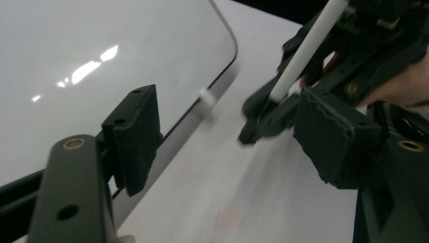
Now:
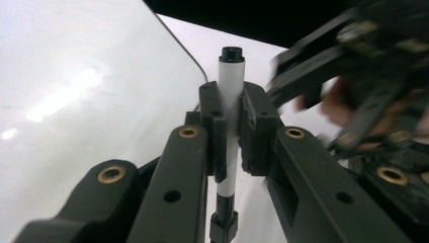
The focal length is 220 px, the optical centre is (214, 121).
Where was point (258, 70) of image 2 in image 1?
hidden
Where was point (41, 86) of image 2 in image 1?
[96, 22]
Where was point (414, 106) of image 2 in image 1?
moved
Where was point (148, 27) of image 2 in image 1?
out of view
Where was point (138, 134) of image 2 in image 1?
[171, 80]
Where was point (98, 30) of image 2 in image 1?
out of view
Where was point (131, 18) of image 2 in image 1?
out of view
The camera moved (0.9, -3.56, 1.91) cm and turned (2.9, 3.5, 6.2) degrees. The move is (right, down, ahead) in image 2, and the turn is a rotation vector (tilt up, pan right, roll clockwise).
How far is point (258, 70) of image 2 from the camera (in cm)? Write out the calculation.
Match in image 1: hidden, so can't triangulate
Depth: about 37.6 cm
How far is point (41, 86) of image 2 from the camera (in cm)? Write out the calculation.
Match in image 1: (96, 22)
Lens distortion: small
With the camera's turn undone = (96, 22) rotated by (-2.9, -3.5, -6.2) degrees = (71, 46)
Parallax in y = 46 - 86 = -40 px
Pixels from centre = 46 - 121 = -75 px
Depth = (focal length * move down - pixels from centre * move ahead) / parallax = (220 * (-3.56) - (-75) * 1.91) / (-40) = (-783.2 - (-143.25)) / (-40) = -639.95 / (-40) = 16.0 cm
